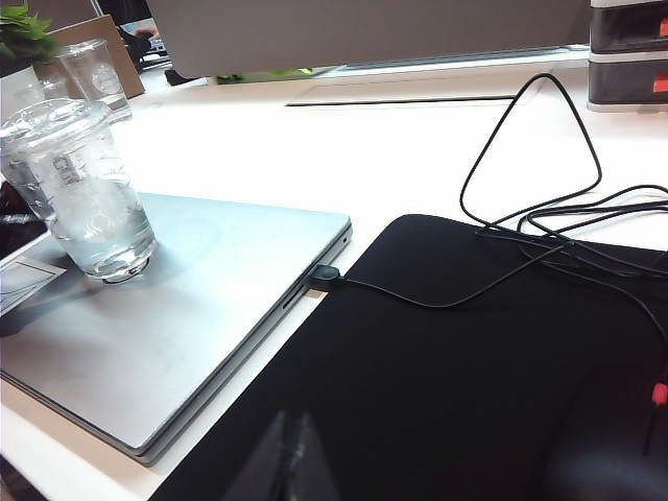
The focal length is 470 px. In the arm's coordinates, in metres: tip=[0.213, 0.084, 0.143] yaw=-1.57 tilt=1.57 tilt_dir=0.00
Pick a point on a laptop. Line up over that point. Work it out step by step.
Laptop: at (199, 314)
Spot straight below the gripper: below the image
Gap right in the image ~ -0.115 m
Gap up in the image ~ 0.189 m
Image right, in the arm's axes = (cos(yaw), sin(yaw)) = (cos(-1.57), sin(-1.57)) = (0.001, -1.000)
Image up, in the arm's axes = (-sin(yaw), cos(yaw)) = (1.000, 0.001)
Move = gap right * image right + gap up * image up = -0.115 * (0.001, -1.000) + 0.189 * (1.000, 0.001) = (0.189, 0.115) m
New position = tip + move = (0.213, 0.084) + (0.189, 0.115) = (0.402, 0.199) m
Length of the move = sqrt(0.189**2 + 0.115**2) = 0.221 m
Already lined up (within 0.02 m)? 0.221 >= 0.02, so no
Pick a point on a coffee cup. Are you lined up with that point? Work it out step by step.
Coffee cup: at (89, 192)
Spot straight below the gripper: below the image
Gap right in the image ~ -0.195 m
Gap up in the image ~ 0.261 m
Image right, in the arm's axes = (cos(yaw), sin(yaw)) = (cos(-1.57), sin(-1.57)) = (0.001, -1.000)
Image up, in the arm's axes = (-sin(yaw), cos(yaw)) = (1.000, 0.001)
Move = gap right * image right + gap up * image up = -0.195 * (0.001, -1.000) + 0.261 * (1.000, 0.001) = (0.261, 0.195) m
New position = tip + move = (0.213, 0.084) + (0.261, 0.195) = (0.474, 0.279) m
Length of the move = sqrt(0.261**2 + 0.195**2) = 0.326 m
Lined up (within 0.02 m)? 0.326 >= 0.02, so no
